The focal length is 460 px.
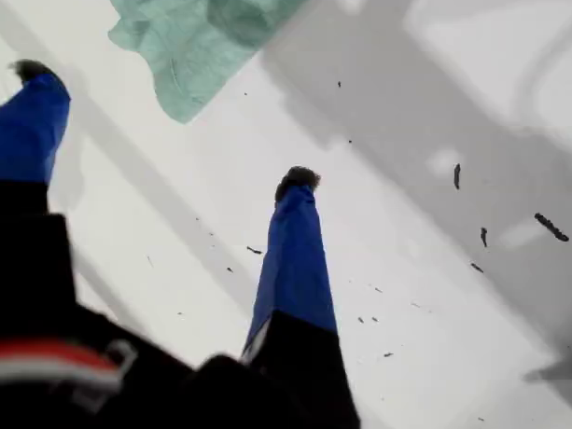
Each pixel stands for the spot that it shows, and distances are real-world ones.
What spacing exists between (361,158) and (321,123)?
0.025 meters

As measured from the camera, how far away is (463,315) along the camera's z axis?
0.228 meters

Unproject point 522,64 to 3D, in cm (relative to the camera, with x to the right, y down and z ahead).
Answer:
(8.4, -5.4, 16.7)

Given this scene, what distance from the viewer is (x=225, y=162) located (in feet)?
0.842

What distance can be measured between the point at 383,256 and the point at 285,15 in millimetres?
124

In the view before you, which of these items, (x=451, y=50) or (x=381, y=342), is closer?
(x=451, y=50)

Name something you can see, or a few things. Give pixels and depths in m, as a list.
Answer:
- tshirt [198, 38]: 0.227 m

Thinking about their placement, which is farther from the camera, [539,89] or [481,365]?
[481,365]

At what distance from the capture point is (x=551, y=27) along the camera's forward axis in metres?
0.158

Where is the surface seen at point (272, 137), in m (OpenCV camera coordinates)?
(-0.007, -0.039, 0.231)

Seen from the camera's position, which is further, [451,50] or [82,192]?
[82,192]

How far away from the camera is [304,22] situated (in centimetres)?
19.6

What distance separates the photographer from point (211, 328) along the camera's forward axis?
0.344 metres

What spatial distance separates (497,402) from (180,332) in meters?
0.234

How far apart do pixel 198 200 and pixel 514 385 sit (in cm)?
20.0

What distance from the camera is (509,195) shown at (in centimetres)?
19.0

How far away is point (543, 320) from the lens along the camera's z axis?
210 mm

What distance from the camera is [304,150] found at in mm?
225
